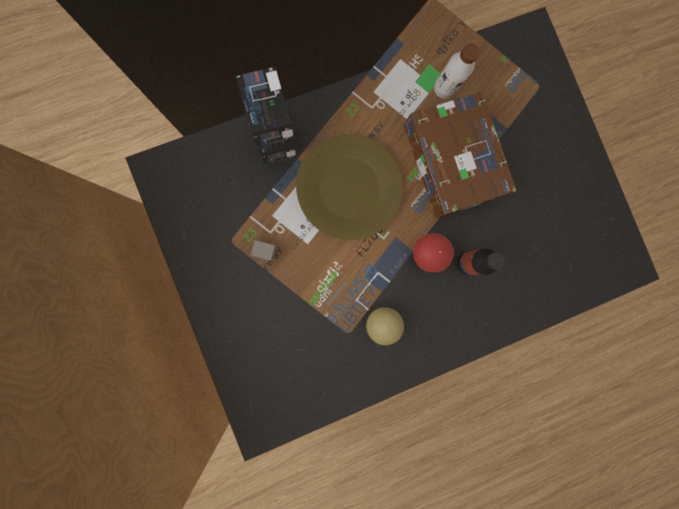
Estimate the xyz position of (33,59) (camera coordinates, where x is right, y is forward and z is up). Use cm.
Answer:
(-119.3, 150.5, 76.0)

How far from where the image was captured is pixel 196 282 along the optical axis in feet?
2.46

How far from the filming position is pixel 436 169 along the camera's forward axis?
0.73 metres

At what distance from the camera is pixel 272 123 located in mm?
603

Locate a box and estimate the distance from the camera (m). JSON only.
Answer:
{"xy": [458, 154], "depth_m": 0.739}

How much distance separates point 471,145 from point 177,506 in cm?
83.8

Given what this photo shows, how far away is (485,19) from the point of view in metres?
1.65

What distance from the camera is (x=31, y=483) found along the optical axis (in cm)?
41.4

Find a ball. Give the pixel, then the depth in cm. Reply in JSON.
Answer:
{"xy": [384, 326], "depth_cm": 70.1}

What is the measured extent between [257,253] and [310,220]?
12.1 cm

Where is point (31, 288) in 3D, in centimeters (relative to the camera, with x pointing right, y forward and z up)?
(-42.1, 52.8, -4.7)

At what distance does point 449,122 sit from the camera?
74.1 cm

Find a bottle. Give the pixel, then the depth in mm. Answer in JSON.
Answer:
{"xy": [457, 71], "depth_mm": 706}

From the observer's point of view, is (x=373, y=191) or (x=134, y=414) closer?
(x=134, y=414)

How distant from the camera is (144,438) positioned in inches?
25.49

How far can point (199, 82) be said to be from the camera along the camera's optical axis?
3.927 ft

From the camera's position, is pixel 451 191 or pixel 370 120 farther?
pixel 370 120

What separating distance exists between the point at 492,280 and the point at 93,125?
1566 millimetres

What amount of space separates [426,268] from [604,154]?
47.5 cm

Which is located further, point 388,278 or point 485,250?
point 388,278
